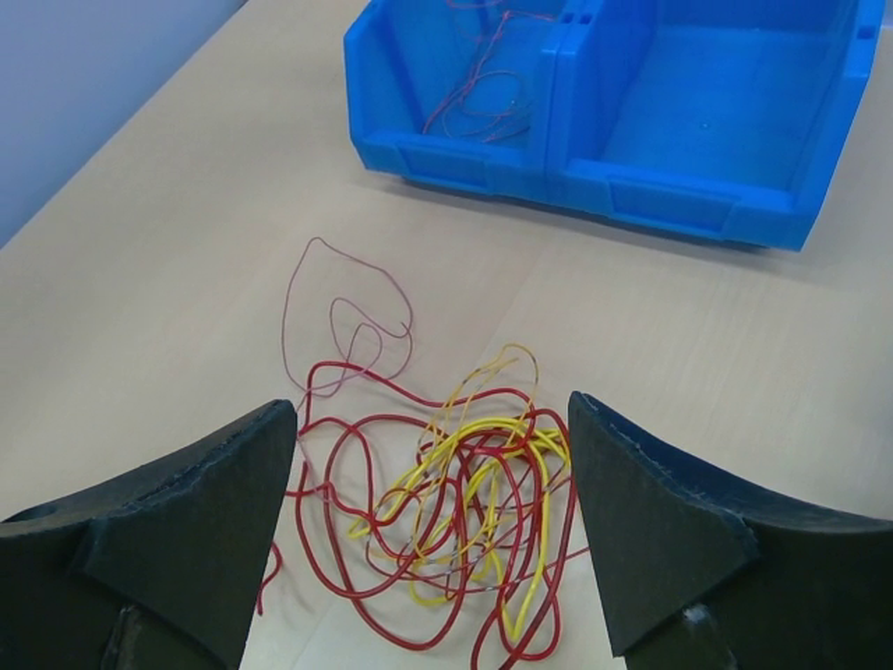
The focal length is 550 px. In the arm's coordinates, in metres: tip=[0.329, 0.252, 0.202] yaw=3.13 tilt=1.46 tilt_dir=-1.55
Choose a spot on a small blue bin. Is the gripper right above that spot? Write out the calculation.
Small blue bin: pixel (692, 117)
Where the gripper would land: (518, 545)
Error right in the image ≈ 0.152 m
Error up in the image ≈ 0.289 m
Image right, in the arm's axes = (cos(yaw), sin(yaw)) = (cos(3.13), sin(3.13)) = (-1.000, 0.012)
Image up, in the arm's axes = (-sin(yaw), cos(yaw)) = (-0.012, -1.000)
Move = error right × image right + error up × image up = 0.152 × (-1.000, 0.012) + 0.289 × (-0.012, -1.000) = (-0.155, -0.287) m
Target = tip + move = (0.329, 0.252) + (-0.155, -0.287) = (0.174, -0.035) m
Length of the move = √((-0.155)² + (-0.287)²) = 0.326 m
Lined up (within 0.02 m)? 0.326 ≥ 0.02, so no
